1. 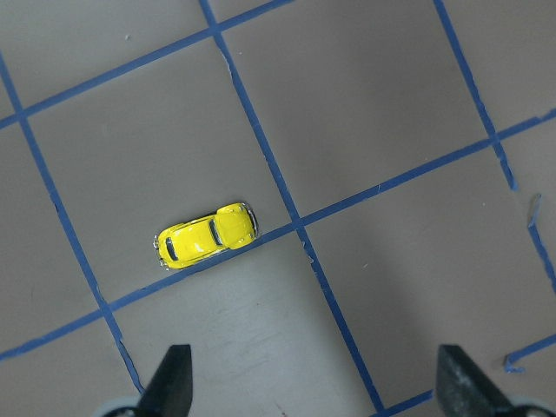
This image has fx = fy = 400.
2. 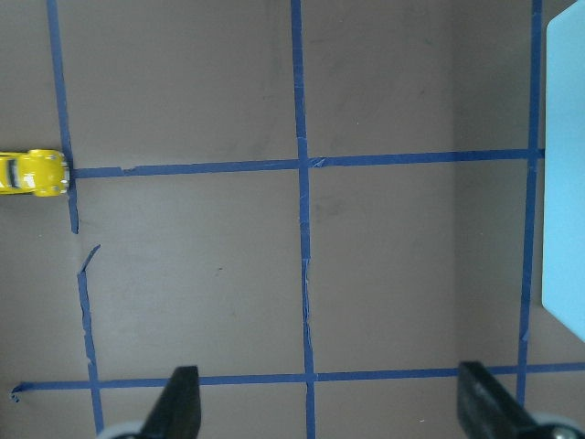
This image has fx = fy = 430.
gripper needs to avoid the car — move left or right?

Right

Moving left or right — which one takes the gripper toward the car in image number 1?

Left

